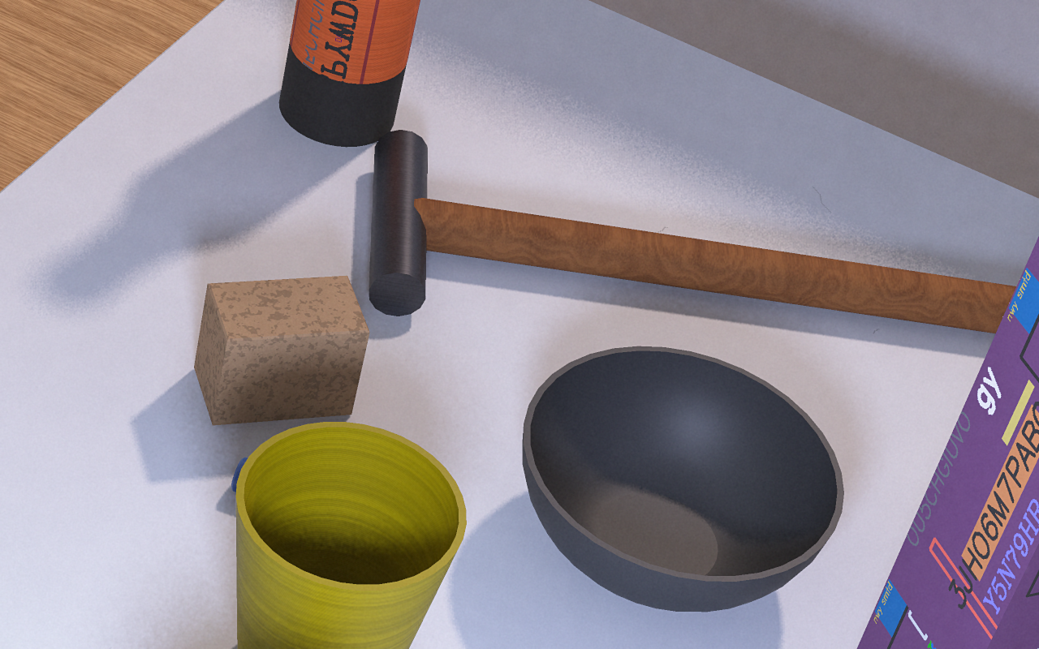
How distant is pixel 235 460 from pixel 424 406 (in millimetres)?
96

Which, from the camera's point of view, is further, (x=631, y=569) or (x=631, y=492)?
(x=631, y=492)

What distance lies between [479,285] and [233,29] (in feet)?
0.729

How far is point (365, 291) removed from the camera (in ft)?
3.885

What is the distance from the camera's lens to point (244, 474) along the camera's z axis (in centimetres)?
94.1

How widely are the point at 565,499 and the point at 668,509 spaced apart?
0.049 metres

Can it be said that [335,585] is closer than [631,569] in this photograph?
Yes

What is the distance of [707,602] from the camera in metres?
1.026

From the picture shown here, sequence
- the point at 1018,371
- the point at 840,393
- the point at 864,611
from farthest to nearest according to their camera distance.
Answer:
the point at 840,393, the point at 864,611, the point at 1018,371

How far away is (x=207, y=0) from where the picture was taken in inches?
95.32

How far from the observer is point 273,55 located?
4.299 feet

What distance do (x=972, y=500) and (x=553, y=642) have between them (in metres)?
0.207

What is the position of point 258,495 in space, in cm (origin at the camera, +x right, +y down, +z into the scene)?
(-10.0, 6.6, 96.2)

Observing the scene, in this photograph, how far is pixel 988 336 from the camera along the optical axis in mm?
1256

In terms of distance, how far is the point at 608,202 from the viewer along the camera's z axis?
127.5cm

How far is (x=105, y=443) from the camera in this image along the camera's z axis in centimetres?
107.5

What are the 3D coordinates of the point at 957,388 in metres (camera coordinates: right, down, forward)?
(0.214, 0.031, 1.220)
